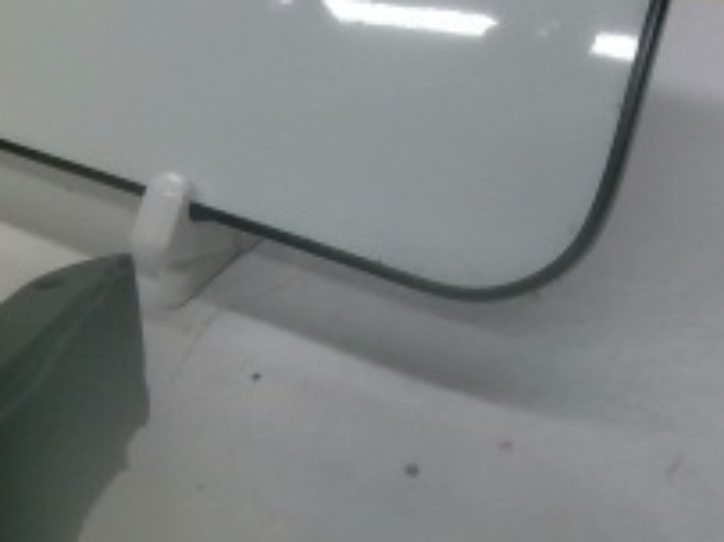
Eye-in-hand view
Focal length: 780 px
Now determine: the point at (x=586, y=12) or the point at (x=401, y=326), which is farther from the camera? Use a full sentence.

Between the point at (x=586, y=12) and the point at (x=401, y=326), the one lying at greater depth is the point at (x=401, y=326).

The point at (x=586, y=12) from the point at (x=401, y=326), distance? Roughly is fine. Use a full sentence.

The vector from the point at (x=586, y=12) to the point at (x=401, y=326) has a length of 90 millimetres.

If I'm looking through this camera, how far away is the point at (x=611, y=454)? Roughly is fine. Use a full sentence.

The estimated depth of the point at (x=611, y=454) from the camera is 171 millimetres.

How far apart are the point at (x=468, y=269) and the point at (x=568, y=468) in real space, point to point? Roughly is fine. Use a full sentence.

The straight-line distance between the point at (x=468, y=269) and the point at (x=568, y=468) is 49 millimetres.

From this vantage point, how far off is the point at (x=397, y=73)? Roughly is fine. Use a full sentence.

The point at (x=397, y=73) has a depth from the camera of 180 millimetres.

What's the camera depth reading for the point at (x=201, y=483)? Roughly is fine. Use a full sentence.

The camera is separated from the point at (x=201, y=483) by 173 millimetres.

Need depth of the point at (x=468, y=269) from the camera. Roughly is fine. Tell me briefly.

The point at (x=468, y=269) sits 173 millimetres from the camera.

